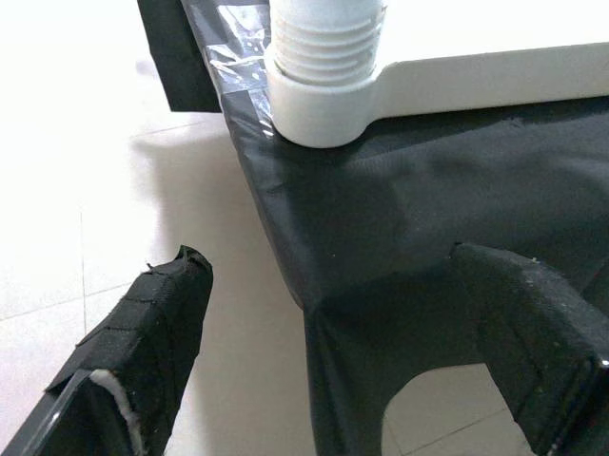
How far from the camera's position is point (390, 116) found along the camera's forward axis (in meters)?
0.241

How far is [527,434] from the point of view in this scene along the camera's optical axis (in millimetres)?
72

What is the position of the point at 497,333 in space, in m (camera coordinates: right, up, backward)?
(0.040, -0.023, -0.083)

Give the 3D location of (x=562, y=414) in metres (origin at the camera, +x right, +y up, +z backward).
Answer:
(0.041, -0.031, -0.064)

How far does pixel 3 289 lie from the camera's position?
2.960 ft

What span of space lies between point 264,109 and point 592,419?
0.224 meters

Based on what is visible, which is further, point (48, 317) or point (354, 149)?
point (48, 317)

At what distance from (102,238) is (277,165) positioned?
0.923 m

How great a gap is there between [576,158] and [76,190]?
116.2 cm

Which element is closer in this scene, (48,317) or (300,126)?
(300,126)

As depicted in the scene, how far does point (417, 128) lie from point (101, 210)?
101.1 cm

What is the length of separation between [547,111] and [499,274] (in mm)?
219

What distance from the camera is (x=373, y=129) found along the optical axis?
0.239 meters

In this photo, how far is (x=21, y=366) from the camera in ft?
2.656

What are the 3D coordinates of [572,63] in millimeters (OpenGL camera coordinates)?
(160, 100, -239)

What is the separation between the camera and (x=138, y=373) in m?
0.065

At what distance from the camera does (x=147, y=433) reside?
0.229ft

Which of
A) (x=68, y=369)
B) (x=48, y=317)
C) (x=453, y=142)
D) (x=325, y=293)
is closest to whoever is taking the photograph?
(x=68, y=369)

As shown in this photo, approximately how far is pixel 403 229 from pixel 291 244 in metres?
0.057

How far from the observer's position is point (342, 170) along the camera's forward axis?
22.1 centimetres

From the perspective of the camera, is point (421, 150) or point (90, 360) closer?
point (90, 360)

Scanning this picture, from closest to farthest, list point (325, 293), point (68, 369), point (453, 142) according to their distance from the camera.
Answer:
point (68, 369) → point (325, 293) → point (453, 142)

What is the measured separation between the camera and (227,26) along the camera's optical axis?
0.977 feet
